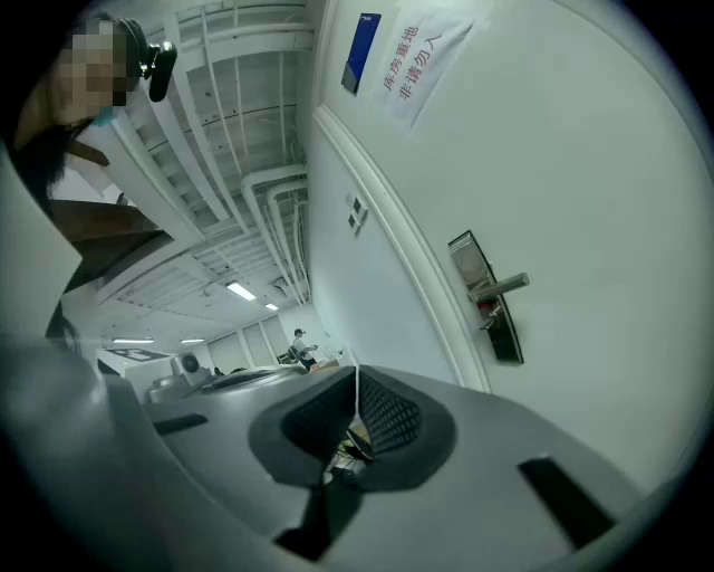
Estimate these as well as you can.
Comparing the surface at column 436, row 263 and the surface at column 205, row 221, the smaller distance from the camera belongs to the surface at column 436, row 263.
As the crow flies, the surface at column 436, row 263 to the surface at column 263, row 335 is 4029 mm.
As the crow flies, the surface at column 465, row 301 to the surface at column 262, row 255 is 2685 mm.
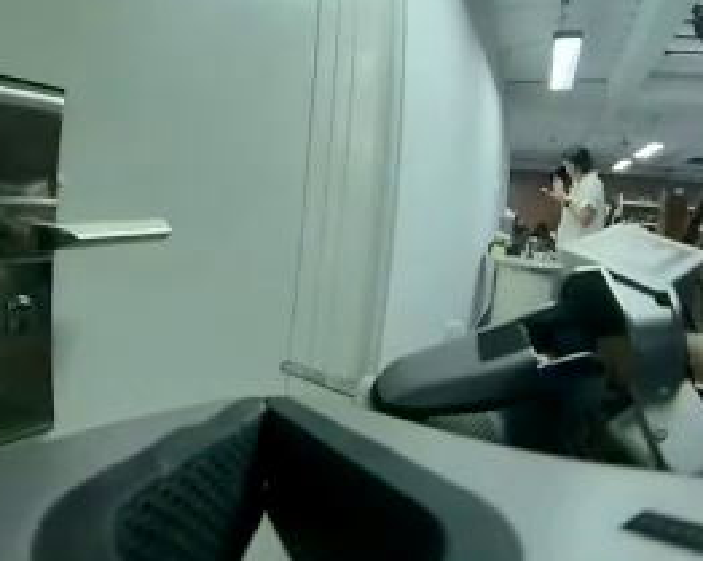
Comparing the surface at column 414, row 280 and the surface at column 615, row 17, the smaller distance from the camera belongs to the surface at column 414, row 280.
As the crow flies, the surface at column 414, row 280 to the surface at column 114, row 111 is 1210 mm.
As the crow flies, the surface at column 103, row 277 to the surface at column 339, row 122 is 545 mm.
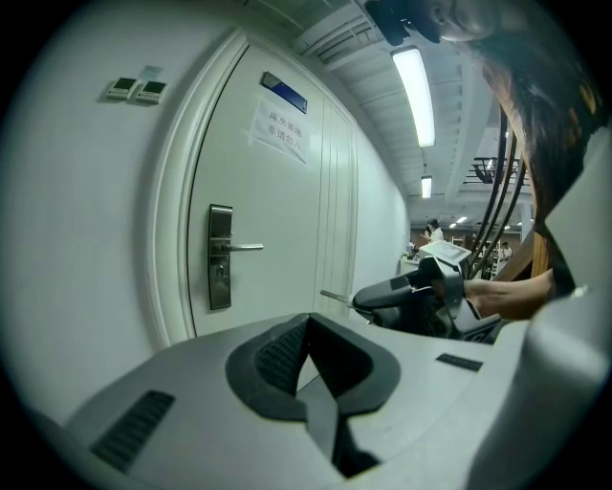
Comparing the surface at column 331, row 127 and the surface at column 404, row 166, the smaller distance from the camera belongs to the surface at column 331, row 127.
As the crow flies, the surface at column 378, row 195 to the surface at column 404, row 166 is 1502 mm.
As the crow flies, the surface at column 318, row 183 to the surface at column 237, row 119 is 470 mm.
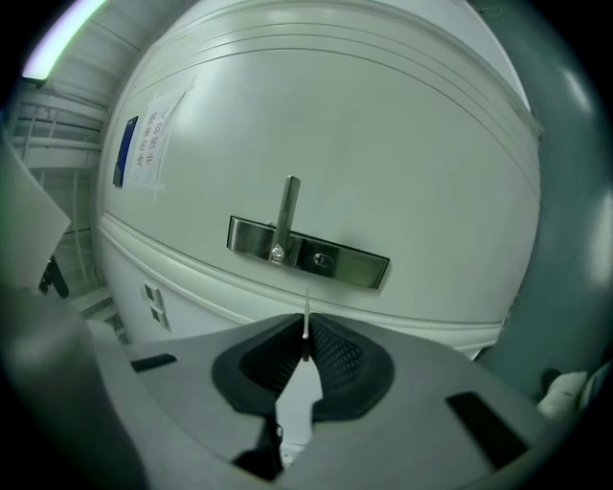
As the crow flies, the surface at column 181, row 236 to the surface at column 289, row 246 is 287 mm.
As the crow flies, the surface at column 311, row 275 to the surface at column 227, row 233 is 196 mm.
